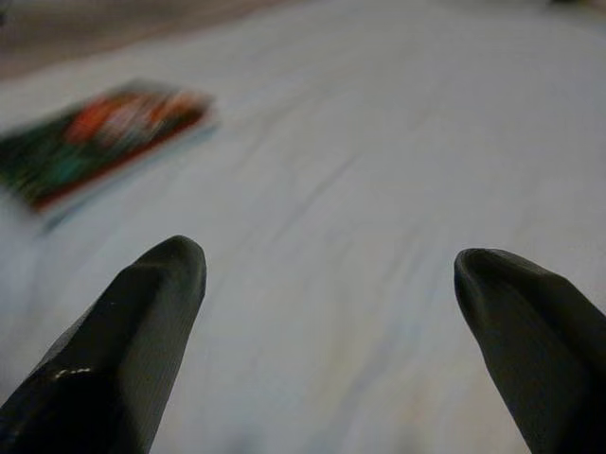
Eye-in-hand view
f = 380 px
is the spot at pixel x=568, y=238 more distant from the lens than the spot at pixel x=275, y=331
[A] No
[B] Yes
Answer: B
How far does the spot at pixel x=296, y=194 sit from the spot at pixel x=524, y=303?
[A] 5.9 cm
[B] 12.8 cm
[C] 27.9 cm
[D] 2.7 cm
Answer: C
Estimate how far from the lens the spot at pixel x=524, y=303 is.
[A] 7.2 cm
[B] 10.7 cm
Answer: A
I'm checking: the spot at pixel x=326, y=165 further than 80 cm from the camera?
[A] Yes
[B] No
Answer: B
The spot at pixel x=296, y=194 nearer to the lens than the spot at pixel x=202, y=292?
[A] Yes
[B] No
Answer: B
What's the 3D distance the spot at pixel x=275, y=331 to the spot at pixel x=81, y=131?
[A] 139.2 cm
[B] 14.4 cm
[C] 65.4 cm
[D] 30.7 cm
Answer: D
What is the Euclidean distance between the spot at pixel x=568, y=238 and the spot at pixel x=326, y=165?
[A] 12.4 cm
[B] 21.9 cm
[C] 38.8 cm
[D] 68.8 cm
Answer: B
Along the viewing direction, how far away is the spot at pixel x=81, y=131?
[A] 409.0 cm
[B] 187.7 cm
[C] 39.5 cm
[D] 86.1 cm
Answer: C
